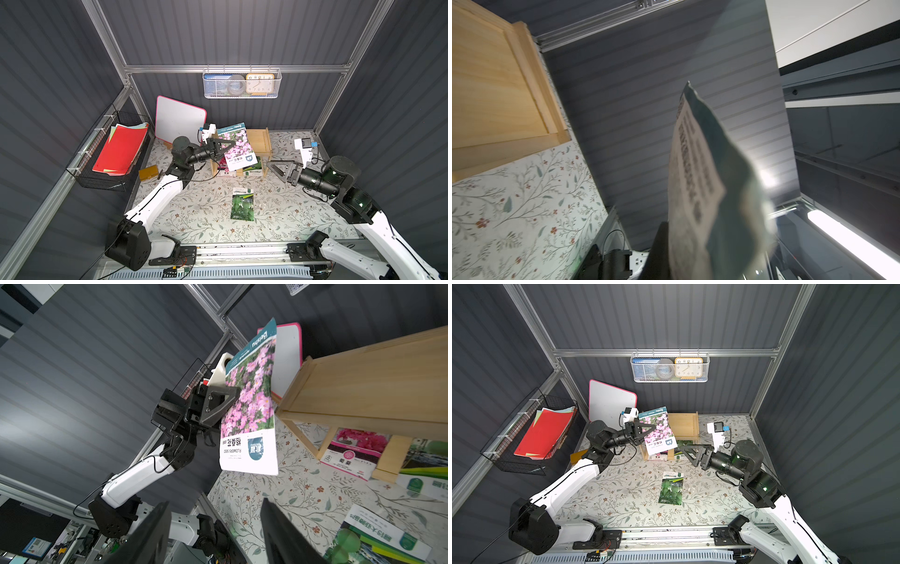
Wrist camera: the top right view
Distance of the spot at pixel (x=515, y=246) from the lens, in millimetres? about 334 millimetres
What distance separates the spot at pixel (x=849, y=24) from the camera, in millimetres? about 1326 millimetres
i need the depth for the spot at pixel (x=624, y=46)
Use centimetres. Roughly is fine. about 65 centimetres
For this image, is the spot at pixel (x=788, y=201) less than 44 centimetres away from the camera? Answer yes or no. no
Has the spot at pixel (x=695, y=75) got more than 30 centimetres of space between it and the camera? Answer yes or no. yes
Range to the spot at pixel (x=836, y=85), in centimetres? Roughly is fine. about 211 centimetres
